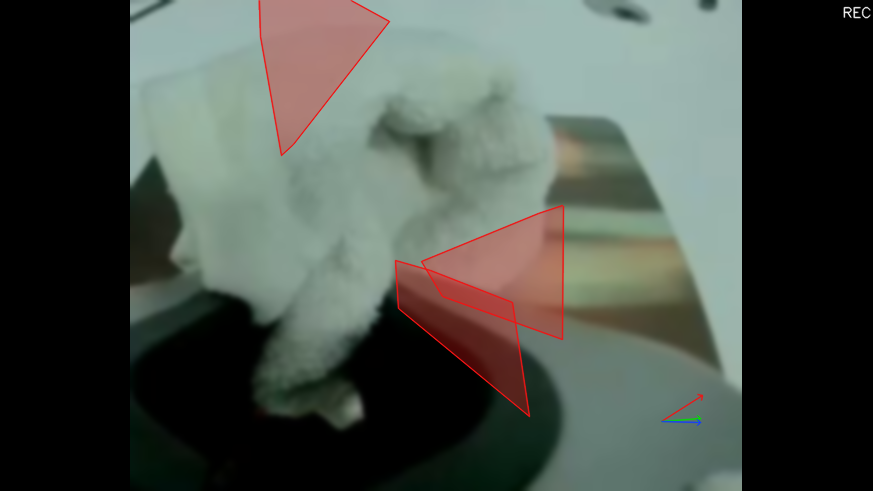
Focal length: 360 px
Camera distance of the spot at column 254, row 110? 69 mm
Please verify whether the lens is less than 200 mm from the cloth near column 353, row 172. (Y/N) Y
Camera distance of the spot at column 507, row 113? 106 mm
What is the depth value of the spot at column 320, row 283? 88 mm
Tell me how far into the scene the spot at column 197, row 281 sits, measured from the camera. 81 mm
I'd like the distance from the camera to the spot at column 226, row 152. 69 mm
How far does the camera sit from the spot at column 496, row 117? 105 mm
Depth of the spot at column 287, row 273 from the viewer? 83 mm
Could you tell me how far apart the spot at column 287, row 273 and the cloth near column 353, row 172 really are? 29 mm
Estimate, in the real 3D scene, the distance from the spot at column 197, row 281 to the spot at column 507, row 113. 99 mm
